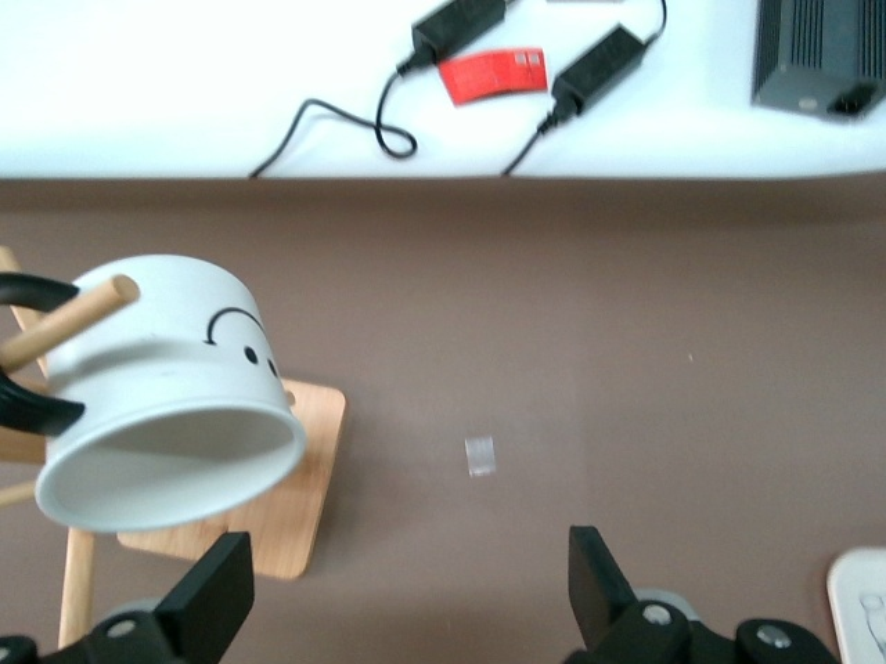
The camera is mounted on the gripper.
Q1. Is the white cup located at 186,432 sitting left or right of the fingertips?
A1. Left

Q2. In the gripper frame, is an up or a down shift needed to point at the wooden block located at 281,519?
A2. Down

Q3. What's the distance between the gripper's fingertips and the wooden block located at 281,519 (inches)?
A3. Around 12.6 inches

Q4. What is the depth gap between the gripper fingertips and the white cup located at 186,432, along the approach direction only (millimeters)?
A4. Around 90 millimeters

